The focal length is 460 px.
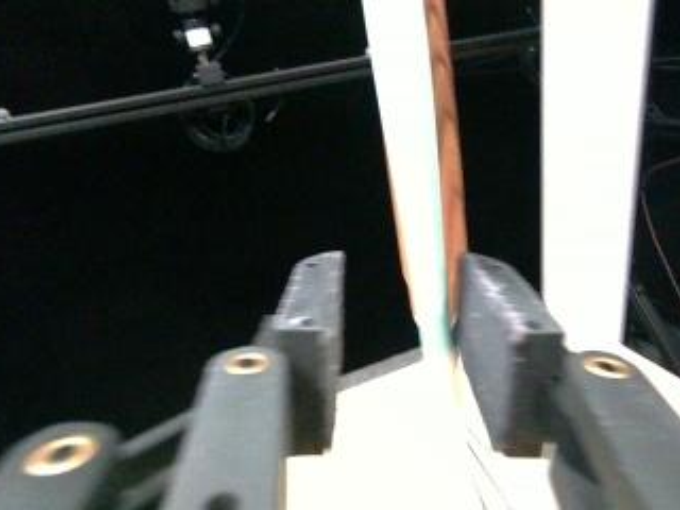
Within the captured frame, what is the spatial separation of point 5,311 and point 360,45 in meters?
0.965

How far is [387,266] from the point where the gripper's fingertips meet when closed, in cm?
114.3

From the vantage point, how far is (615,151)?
10.3 centimetres

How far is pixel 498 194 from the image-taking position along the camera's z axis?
1.278 m

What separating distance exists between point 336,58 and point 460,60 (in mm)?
287

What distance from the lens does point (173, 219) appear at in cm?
103.4

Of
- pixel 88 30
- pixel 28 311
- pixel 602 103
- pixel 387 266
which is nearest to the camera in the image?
pixel 602 103

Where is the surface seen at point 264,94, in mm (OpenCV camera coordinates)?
(-155, -333, 961)

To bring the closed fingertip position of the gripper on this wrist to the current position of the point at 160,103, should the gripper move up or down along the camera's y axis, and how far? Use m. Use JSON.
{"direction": "up", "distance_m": 0.305}

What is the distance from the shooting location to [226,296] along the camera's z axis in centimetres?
113.0

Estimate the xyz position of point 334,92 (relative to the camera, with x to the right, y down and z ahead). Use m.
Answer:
(-0.011, -0.371, 1.055)

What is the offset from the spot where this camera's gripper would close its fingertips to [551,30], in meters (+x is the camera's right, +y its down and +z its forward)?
(0.034, -0.056, -0.013)

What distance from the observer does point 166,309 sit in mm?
1097

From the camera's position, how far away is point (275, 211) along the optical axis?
1102mm

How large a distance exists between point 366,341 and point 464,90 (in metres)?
0.712

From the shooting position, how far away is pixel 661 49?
3.572 feet

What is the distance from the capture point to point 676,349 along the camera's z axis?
1.238 m

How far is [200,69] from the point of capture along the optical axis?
0.915 metres

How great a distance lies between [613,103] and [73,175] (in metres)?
1.043

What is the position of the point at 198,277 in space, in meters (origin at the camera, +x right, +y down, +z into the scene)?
(-0.330, 0.052, 1.094)

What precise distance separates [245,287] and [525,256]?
83.2 cm

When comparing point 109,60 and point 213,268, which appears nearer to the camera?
point 109,60

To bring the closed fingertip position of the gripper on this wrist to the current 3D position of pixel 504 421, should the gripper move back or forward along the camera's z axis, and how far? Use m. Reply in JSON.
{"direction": "back", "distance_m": 0.033}

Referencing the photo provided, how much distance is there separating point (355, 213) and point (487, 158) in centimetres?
39.3

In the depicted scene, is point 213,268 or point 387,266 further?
point 387,266

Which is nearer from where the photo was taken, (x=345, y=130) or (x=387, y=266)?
(x=345, y=130)

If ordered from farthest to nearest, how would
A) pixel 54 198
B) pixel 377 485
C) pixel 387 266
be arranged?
pixel 387 266, pixel 54 198, pixel 377 485
